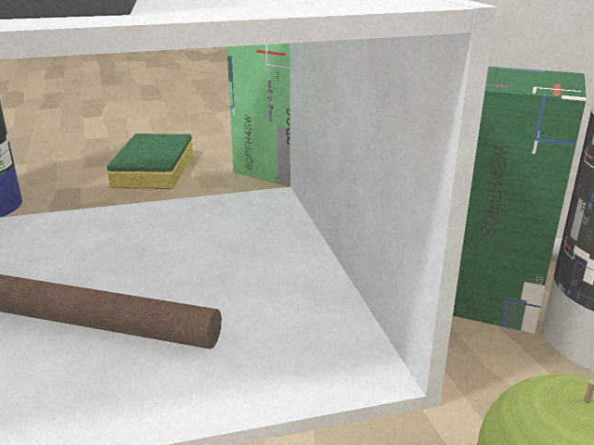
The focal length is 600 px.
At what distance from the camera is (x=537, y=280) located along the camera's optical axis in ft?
1.276

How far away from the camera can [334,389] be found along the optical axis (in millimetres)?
344

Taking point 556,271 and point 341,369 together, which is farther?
point 556,271

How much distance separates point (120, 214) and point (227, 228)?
0.345 ft

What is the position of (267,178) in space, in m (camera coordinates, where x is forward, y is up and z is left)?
(0.637, 0.047, 0.031)

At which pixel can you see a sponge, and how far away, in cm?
(150,161), 62.1 cm

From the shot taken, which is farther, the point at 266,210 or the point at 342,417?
the point at 266,210

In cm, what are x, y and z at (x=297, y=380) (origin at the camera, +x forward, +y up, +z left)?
(35.1, -9.2, 0.0)

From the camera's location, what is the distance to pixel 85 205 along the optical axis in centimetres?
58.6

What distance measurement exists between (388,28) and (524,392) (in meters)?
0.165

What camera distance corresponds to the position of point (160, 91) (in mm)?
977

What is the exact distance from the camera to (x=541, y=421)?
24.8 centimetres

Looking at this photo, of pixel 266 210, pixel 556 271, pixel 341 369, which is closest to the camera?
pixel 341 369

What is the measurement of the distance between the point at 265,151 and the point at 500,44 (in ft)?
1.259

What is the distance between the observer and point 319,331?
392 mm

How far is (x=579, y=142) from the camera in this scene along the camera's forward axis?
693 millimetres

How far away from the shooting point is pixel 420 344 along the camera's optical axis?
1.108 ft

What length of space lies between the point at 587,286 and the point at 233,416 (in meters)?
0.219
